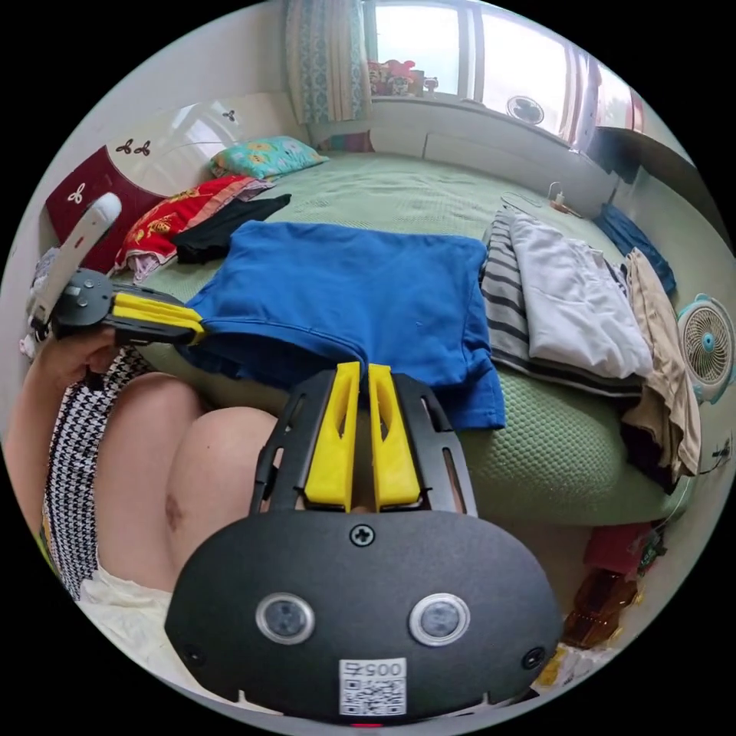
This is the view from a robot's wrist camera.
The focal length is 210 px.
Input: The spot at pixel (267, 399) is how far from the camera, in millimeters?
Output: 224 mm
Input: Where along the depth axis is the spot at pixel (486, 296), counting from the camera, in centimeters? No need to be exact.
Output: 23 cm
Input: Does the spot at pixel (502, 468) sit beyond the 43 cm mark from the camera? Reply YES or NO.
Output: NO
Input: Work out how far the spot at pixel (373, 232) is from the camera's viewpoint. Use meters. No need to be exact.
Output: 0.33 m
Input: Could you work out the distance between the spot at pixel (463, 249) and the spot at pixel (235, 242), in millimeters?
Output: 383 mm
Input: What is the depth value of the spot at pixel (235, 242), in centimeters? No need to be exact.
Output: 30 cm
